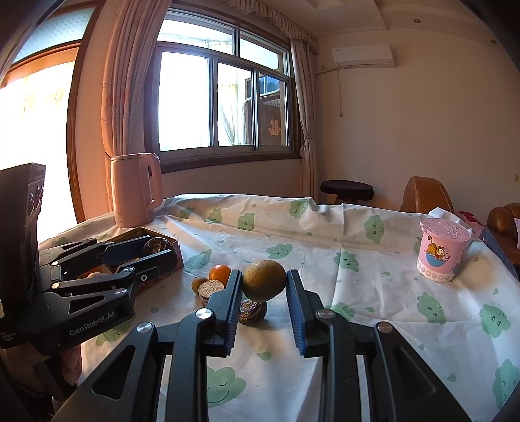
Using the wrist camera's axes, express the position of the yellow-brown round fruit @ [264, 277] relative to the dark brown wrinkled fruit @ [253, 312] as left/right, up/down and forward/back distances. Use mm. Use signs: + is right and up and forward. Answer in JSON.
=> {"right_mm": 10, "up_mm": 62, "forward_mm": -85}
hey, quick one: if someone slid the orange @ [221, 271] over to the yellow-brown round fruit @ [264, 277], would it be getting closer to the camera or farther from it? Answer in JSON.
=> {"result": "closer"}
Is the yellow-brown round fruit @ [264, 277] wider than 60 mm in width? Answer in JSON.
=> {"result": false}
